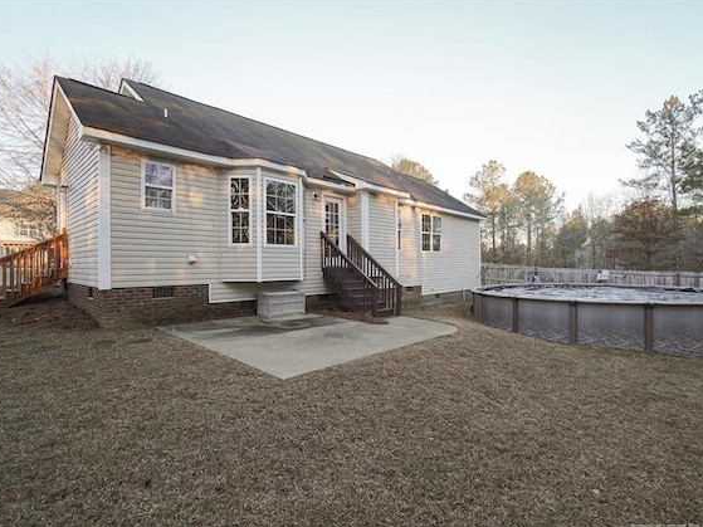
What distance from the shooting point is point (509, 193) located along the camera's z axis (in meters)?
31.4

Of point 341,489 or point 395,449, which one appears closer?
point 341,489

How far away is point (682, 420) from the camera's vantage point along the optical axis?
3.69 metres

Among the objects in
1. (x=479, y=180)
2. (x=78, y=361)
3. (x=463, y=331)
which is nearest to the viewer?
(x=78, y=361)

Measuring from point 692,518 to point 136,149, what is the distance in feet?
30.2

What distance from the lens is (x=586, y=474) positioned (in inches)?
105

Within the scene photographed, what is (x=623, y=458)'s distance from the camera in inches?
115

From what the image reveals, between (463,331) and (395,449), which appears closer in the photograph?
(395,449)

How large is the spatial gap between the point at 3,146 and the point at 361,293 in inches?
703

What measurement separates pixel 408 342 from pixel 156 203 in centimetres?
603

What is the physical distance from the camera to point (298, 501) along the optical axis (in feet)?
7.44

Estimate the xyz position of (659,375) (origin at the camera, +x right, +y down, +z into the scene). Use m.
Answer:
(4.88, 1.77, 5.29)

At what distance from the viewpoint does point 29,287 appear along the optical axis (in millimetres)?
9501

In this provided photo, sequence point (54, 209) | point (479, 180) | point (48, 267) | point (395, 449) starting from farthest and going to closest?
point (479, 180) > point (54, 209) > point (48, 267) > point (395, 449)

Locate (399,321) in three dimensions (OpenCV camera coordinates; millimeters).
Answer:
(1176, 1407, 8375)

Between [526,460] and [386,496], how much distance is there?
1.32 m

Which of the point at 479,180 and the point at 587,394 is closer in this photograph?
the point at 587,394

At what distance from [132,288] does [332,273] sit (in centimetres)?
474

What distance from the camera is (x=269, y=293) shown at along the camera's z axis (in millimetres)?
8647

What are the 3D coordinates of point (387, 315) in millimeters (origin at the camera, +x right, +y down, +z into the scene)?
(979, 1362, 9109)

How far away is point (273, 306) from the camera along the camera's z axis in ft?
28.1

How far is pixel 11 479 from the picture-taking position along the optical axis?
2428 mm

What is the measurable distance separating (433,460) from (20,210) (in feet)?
68.4
